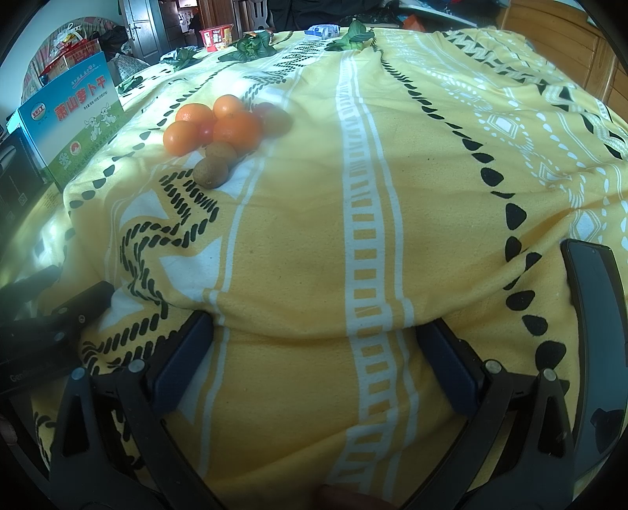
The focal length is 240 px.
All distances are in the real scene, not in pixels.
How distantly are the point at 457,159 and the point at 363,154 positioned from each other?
6.2 cm

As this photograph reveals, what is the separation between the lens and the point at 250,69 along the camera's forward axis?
311 mm

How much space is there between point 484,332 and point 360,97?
0.732 feet

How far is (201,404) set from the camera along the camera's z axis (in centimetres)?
7.3

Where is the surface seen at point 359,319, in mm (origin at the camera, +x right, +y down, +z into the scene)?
(19, 26, 86)

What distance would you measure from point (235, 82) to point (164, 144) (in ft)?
0.46

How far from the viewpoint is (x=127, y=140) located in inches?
8.12

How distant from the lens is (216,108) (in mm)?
206

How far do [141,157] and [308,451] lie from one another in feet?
0.82

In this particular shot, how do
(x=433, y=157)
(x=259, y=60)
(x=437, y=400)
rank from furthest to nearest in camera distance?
(x=259, y=60) → (x=433, y=157) → (x=437, y=400)

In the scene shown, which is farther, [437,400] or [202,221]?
[202,221]

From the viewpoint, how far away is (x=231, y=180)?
0.14 meters

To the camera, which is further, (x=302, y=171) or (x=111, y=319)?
(x=302, y=171)

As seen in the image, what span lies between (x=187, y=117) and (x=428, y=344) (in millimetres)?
259

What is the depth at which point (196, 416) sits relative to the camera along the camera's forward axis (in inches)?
2.75

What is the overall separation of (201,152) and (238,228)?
0.12 meters

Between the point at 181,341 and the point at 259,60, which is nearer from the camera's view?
the point at 181,341

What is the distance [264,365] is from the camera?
84 mm

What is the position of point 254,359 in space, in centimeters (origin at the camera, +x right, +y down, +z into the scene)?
(-2.1, 4.3, 8.5)

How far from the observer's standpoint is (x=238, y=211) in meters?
0.12

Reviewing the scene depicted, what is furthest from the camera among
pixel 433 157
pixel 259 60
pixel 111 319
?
pixel 259 60

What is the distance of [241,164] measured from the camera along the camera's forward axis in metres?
0.16

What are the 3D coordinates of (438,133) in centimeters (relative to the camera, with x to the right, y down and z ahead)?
(9.5, -8.6, 14.4)
